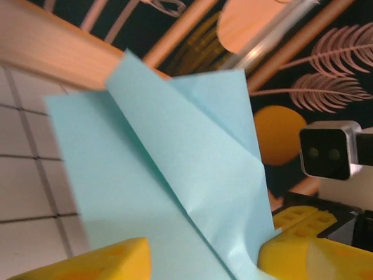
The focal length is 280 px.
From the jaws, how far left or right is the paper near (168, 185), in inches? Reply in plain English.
Lining my fingers up with the paper near (168, 185) takes a sideways move of 1.1 inches left.
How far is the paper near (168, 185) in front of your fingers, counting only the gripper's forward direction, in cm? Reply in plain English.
To be level with the paper near (168, 185), the gripper must still advance 4.4 centimeters.
